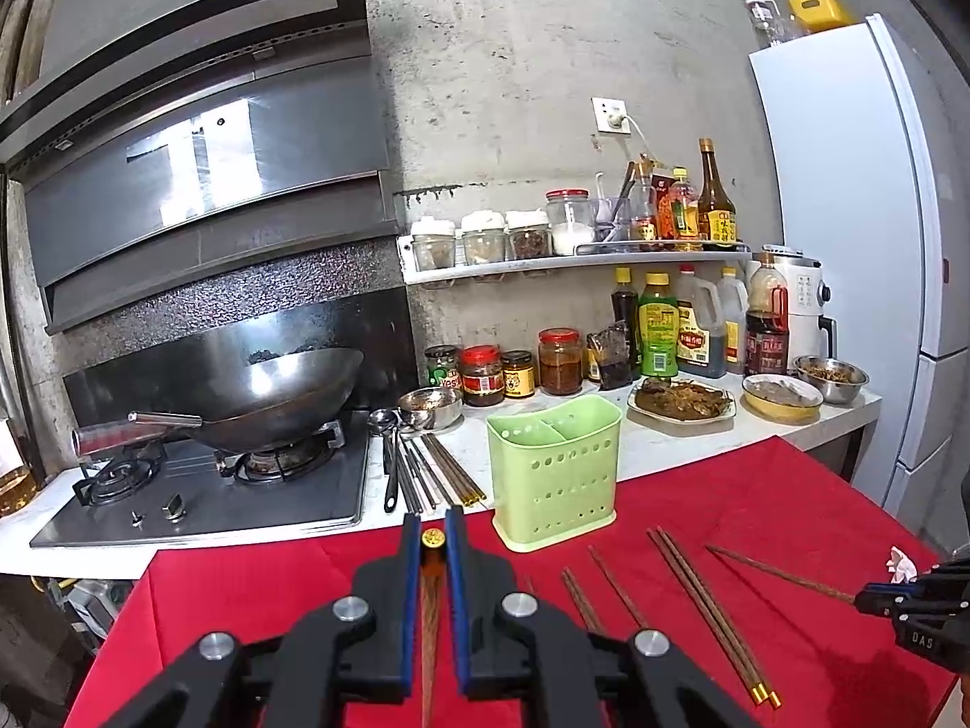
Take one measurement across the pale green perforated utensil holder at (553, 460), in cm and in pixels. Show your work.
Physical size ≈ 15.6 cm
Edge pixels: (554, 406), (561, 541)
Size in pixels = √((561 - 554)² + (541 - 406)²) = 135 px
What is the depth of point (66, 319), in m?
0.746
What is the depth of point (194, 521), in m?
0.583
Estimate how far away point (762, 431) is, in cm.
57.8
